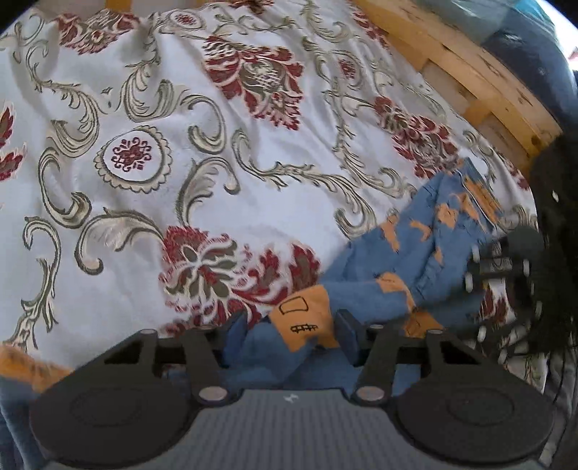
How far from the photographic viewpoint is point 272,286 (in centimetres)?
20.3

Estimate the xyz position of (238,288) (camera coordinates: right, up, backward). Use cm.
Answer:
(-3.9, -2.9, -19.3)

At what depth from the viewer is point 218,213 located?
21.9 centimetres

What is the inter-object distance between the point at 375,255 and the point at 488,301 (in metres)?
0.217

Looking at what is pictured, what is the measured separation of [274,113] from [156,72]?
0.491 ft

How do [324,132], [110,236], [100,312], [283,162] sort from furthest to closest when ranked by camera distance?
[324,132]
[283,162]
[110,236]
[100,312]

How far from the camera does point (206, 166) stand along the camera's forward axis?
216 mm

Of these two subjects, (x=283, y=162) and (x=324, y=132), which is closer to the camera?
(x=283, y=162)

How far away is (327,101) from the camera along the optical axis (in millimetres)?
329

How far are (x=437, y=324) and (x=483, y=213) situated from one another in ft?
0.843

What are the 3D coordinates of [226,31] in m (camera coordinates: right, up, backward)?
(-0.104, 0.342, -0.311)

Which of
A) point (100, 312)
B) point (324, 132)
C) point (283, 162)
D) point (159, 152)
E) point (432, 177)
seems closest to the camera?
point (100, 312)

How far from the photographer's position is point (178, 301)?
0.163 meters

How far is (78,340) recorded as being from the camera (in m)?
0.118

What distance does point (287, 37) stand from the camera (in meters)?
0.334

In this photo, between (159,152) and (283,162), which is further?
(283,162)

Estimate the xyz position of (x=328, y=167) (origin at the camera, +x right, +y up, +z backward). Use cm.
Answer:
(4.0, 9.2, -29.1)

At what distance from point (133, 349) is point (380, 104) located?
44.6 cm

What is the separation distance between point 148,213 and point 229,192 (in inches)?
3.05

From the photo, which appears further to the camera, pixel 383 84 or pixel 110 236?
pixel 383 84

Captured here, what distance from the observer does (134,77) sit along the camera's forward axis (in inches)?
8.26

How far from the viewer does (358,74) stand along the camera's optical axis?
1.222 ft

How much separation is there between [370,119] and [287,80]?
0.155m
